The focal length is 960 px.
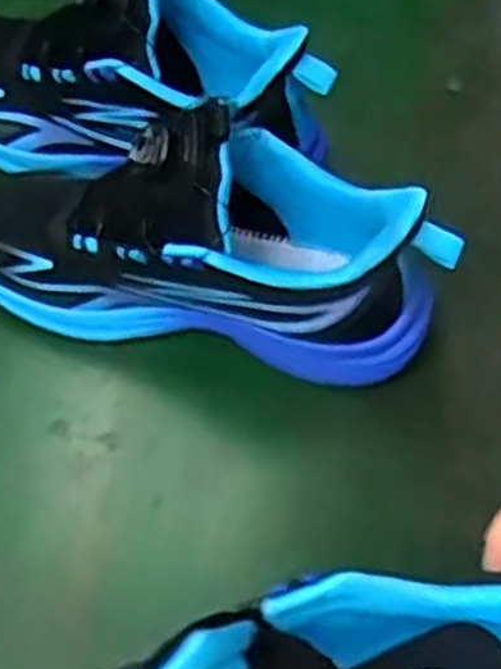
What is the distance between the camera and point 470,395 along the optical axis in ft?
1.70

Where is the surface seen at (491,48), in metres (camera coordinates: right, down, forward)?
(0.166, -0.197, 0.635)

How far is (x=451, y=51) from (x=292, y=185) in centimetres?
23.4

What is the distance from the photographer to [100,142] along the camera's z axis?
1.826ft

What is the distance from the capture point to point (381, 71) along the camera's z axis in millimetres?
646

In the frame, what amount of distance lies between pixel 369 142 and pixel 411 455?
213 mm

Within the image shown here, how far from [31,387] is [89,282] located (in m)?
0.08

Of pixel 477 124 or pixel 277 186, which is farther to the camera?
pixel 477 124

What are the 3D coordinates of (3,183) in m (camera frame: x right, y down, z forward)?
(-0.139, -0.085, 0.540)

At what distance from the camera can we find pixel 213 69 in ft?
1.86

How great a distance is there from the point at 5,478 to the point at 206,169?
0.21 metres

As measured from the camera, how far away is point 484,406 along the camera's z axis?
0.52 meters

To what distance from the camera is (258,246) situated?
545mm

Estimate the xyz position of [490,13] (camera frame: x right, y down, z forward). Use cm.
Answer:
(17.1, -22.9, 65.5)

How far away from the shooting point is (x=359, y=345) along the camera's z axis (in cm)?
48.7

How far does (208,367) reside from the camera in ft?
1.75

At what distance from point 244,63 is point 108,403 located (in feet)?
0.68

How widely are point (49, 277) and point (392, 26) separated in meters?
0.33

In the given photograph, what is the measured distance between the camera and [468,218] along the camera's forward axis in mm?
563
